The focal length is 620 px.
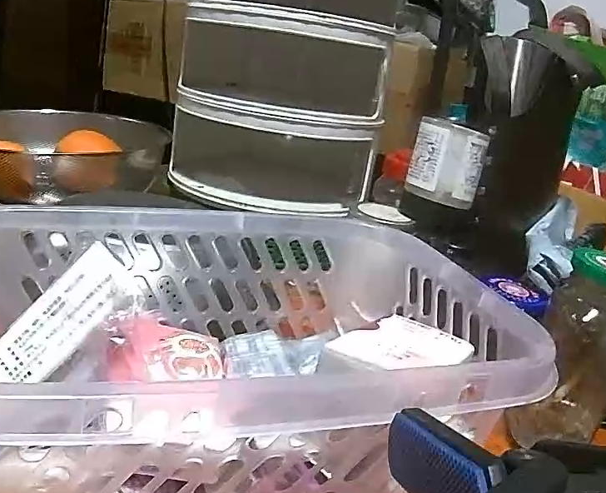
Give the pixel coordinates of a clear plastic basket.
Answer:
(105, 415)

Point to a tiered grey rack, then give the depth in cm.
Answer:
(296,16), 58.0 cm

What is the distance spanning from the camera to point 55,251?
0.33 meters

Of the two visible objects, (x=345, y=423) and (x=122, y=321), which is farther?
(x=122, y=321)

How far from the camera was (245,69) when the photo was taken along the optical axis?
0.62 metres

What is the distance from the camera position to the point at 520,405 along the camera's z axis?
24.7 cm

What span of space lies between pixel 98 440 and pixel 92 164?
524mm

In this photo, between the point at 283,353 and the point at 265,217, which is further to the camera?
the point at 265,217

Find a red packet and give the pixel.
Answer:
(180, 357)

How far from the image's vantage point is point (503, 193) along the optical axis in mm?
565

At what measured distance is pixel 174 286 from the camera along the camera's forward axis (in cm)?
36.7

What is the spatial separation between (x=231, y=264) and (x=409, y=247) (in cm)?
11.4

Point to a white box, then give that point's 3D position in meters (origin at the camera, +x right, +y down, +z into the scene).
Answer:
(63, 324), at (-0.093, 0.030, 0.227)

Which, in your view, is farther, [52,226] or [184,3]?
[184,3]

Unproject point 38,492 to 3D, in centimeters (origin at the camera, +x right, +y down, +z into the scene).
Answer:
(-9.5, 9.2, 20.1)

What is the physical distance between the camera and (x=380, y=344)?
0.27 meters

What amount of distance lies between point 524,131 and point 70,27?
1.07 m

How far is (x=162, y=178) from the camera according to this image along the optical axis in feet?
2.35

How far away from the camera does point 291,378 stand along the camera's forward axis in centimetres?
20.9

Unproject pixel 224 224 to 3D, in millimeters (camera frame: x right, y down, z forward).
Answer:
(-47, -13, 373)

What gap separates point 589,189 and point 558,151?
1.448 ft
